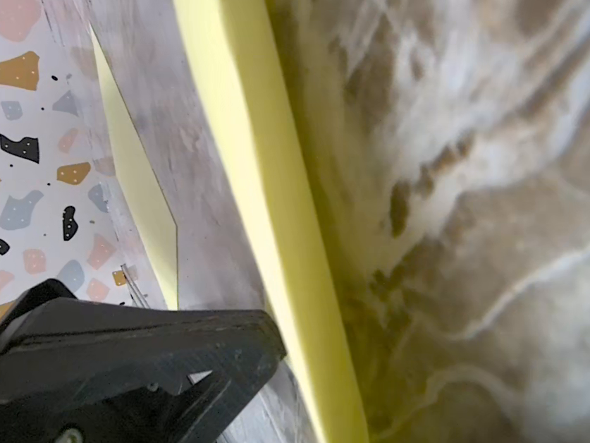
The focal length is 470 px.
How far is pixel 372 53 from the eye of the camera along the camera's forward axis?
73mm

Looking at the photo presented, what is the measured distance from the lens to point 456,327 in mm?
70

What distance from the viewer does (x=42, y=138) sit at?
2.161 ft

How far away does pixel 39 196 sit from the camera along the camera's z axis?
2.184 feet

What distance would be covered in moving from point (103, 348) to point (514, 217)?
12.2 cm

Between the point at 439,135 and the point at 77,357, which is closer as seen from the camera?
the point at 439,135

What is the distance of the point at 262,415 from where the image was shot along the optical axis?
20.2cm

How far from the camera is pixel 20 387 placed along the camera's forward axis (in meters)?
0.13

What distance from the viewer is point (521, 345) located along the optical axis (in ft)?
0.19

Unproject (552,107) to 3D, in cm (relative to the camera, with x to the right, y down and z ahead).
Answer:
(2.7, -1.1, 4.8)

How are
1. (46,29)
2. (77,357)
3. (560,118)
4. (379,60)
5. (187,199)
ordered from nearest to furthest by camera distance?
(560,118), (379,60), (77,357), (187,199), (46,29)

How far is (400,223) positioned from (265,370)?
0.08 metres

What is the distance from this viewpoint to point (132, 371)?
13.6cm

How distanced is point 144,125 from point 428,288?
20.7cm

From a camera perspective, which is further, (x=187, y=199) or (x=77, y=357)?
(x=187, y=199)

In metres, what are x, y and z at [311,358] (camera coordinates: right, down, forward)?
(0.004, 0.025, 0.091)

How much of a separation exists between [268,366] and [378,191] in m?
0.08

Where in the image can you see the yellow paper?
[260, 133]
